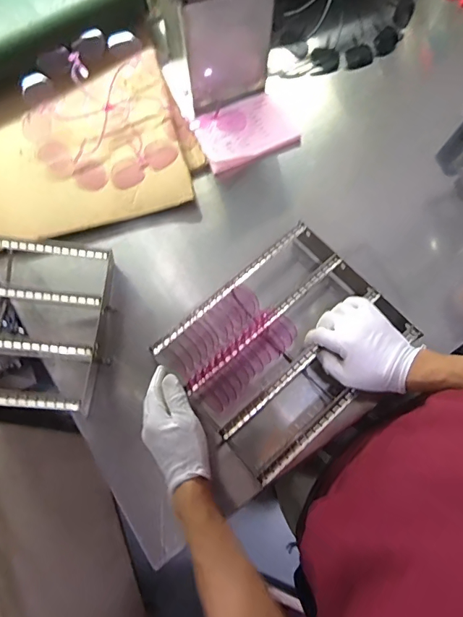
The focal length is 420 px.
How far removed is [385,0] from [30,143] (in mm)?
729

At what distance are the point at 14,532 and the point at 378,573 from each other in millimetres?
635

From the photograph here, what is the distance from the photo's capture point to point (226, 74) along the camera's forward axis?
797mm

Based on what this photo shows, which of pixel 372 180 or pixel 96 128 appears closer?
pixel 96 128

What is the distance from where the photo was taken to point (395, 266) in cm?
149.7

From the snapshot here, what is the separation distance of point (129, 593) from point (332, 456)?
711mm

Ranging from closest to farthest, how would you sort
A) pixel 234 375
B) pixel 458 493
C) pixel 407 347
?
pixel 458 493 → pixel 407 347 → pixel 234 375

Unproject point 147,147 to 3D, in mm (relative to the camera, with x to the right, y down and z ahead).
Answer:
(-151, -290, 753)

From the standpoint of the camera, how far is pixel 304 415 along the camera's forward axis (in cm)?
61.9

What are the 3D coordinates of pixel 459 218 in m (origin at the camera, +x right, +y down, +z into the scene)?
(0.711, -0.281, 1.306)

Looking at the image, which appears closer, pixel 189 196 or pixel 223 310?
pixel 223 310

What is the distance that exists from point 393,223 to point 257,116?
833 mm

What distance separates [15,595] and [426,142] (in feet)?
4.596

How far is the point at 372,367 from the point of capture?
1.730 ft

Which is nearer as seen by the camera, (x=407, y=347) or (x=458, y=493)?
(x=458, y=493)

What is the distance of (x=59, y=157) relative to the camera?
731 mm

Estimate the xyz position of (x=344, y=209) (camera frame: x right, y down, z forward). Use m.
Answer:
(0.396, -0.346, 1.463)

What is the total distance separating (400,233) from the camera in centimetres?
144.1

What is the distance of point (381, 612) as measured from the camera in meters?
0.264

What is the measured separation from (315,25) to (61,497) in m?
1.087

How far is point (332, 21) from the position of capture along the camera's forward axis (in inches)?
32.06

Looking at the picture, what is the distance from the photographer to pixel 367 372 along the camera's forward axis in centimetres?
52.9

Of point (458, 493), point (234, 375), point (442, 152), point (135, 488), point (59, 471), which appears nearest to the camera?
point (458, 493)
